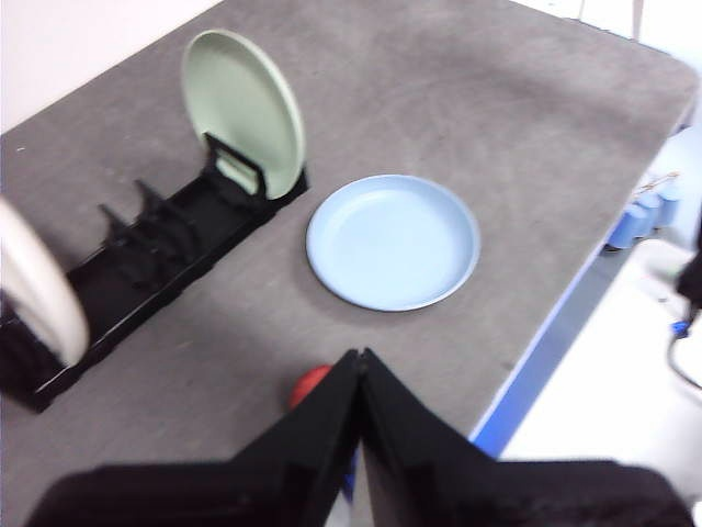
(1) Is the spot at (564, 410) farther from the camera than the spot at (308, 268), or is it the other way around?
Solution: spot at (308, 268)
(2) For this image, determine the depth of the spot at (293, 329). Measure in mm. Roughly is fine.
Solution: 549
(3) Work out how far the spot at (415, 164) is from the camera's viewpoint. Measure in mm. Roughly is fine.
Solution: 682
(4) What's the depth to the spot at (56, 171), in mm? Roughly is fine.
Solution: 696
